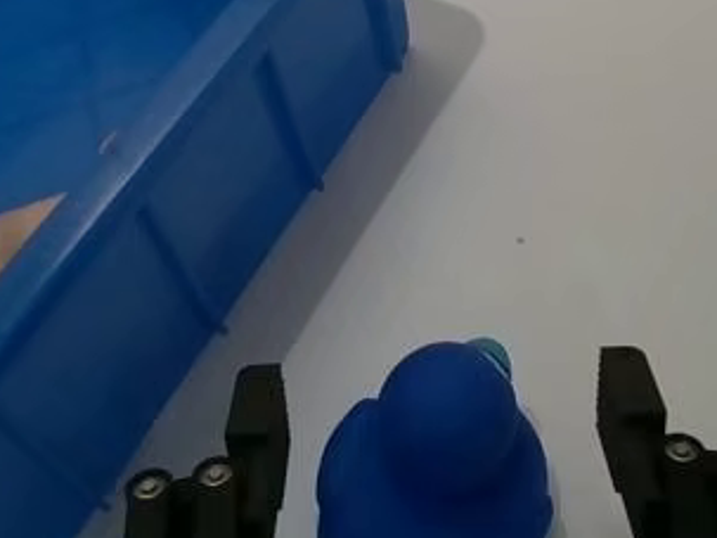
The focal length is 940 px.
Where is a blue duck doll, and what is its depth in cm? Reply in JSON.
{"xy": [431, 465], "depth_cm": 16.3}
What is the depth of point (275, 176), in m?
0.231
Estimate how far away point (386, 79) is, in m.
0.276
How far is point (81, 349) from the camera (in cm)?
18.0
